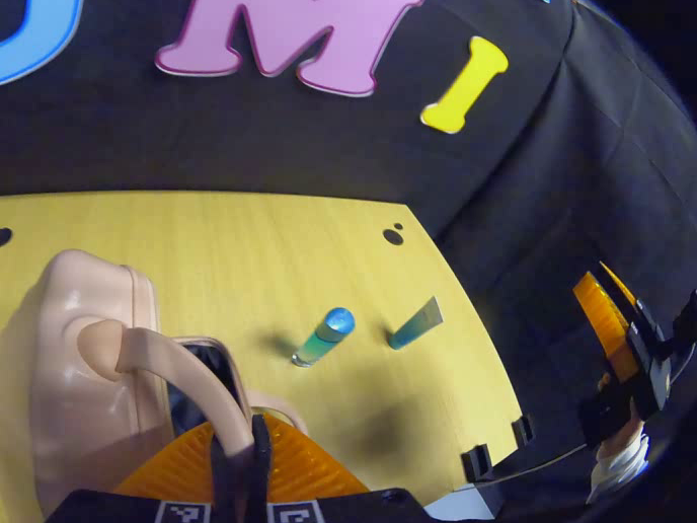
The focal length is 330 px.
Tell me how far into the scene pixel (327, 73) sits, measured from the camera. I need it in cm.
~40.6 cm
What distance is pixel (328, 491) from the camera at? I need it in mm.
~71 mm
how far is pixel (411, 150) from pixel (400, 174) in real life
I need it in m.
~0.068 m
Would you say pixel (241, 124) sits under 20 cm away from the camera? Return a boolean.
False
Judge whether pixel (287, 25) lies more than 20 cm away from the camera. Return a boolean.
True
